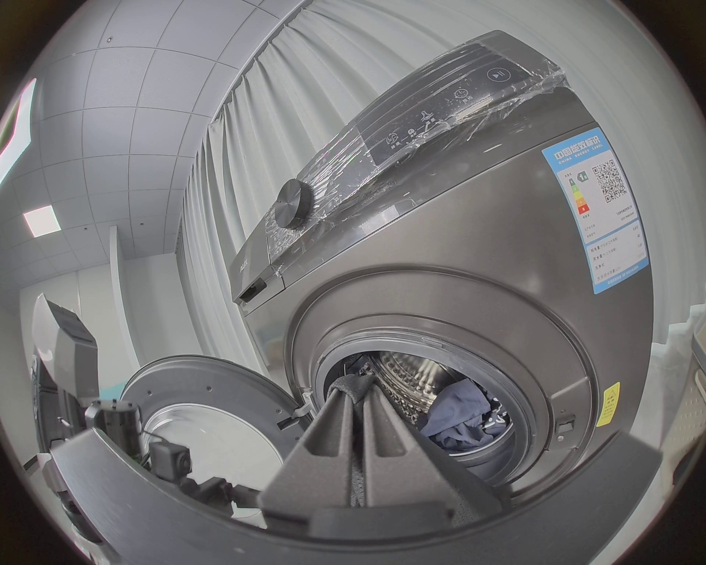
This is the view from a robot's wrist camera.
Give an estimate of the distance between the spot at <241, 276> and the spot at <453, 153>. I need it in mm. approx. 367 mm
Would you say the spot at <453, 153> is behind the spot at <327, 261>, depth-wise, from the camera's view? no
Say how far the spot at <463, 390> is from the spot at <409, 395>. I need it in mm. approx. 210 mm
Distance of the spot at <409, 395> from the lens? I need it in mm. approx. 529 mm
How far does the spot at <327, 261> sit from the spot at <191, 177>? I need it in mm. approx. 2781 mm
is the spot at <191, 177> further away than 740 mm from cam yes
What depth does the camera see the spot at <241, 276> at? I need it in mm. approx. 330 mm
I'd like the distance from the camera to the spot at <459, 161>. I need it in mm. approx. 114 mm
